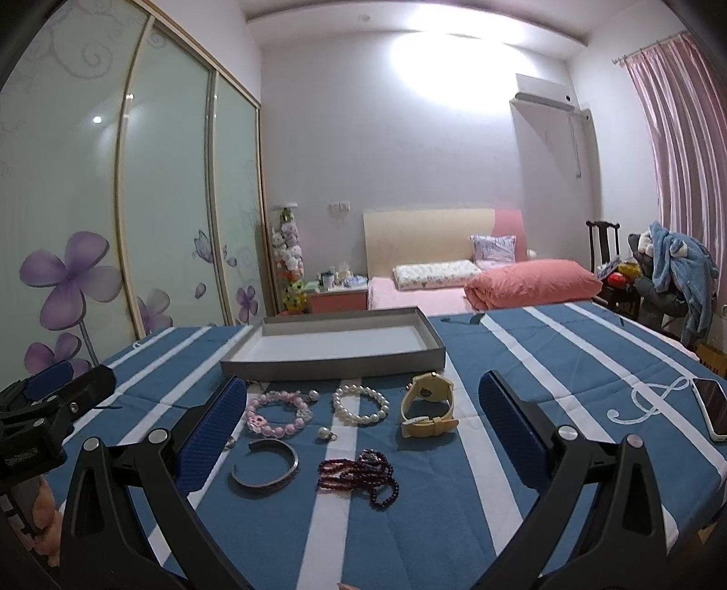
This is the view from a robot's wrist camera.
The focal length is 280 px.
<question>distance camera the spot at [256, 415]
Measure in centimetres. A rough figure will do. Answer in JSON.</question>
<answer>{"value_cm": 29}</answer>
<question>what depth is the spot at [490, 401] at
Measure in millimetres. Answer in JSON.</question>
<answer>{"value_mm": 93}</answer>
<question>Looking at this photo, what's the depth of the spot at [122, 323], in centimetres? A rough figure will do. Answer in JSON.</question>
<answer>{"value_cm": 77}</answer>
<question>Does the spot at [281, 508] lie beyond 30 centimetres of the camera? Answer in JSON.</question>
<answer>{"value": false}</answer>
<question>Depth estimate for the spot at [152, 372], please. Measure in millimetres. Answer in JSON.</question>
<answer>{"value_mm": 391}</answer>
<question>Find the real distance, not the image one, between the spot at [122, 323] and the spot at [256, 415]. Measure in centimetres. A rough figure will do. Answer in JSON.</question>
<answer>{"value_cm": 92}</answer>
